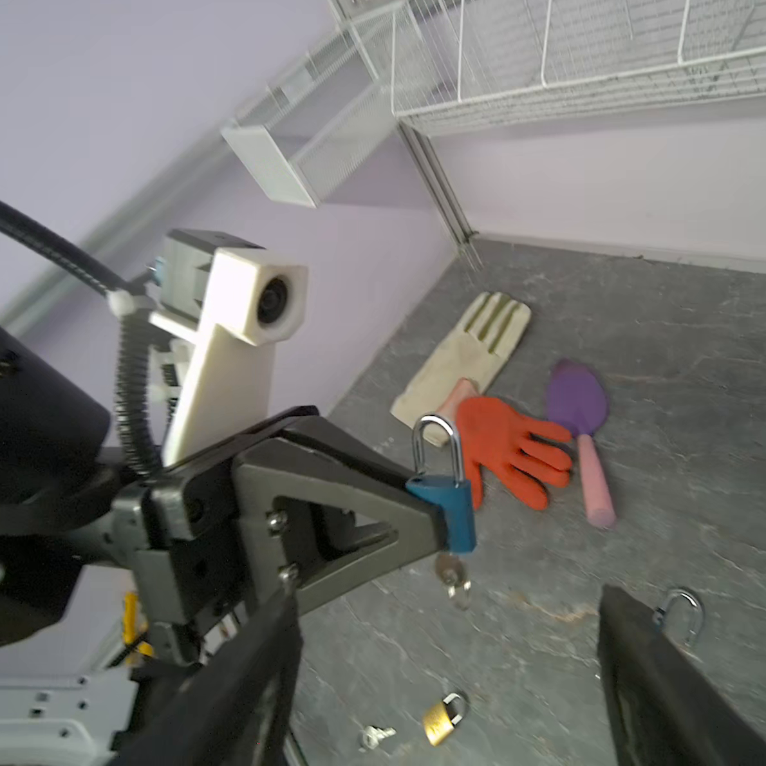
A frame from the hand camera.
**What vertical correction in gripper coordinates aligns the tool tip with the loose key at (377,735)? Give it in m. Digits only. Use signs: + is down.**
0.405

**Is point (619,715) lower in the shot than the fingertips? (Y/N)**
Y.

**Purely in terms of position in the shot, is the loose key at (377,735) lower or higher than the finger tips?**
Lower.

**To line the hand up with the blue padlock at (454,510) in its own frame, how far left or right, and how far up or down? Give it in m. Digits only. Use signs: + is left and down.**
-0.005, 0.027

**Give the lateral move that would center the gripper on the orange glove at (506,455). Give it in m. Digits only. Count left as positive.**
-0.076

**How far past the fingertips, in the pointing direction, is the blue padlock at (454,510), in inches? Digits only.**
2.2

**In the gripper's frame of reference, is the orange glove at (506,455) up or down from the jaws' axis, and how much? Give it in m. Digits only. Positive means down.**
0.234

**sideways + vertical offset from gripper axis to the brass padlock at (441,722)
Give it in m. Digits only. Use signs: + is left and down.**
0.002, 0.365

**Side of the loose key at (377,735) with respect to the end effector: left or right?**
left

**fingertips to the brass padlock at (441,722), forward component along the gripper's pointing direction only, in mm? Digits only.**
155

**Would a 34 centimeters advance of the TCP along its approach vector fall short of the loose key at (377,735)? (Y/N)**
N.

